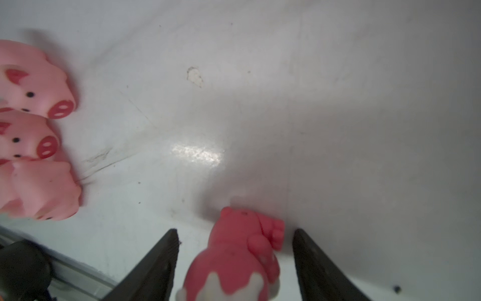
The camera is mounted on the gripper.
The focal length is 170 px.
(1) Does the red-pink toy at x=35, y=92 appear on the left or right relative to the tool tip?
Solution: Confirmed: left.
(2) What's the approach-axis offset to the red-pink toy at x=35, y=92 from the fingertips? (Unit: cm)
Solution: Looks like 3.4 centimeters.
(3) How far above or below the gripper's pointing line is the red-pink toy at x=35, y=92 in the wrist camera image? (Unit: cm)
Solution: Around 7.0 centimeters up, I think.
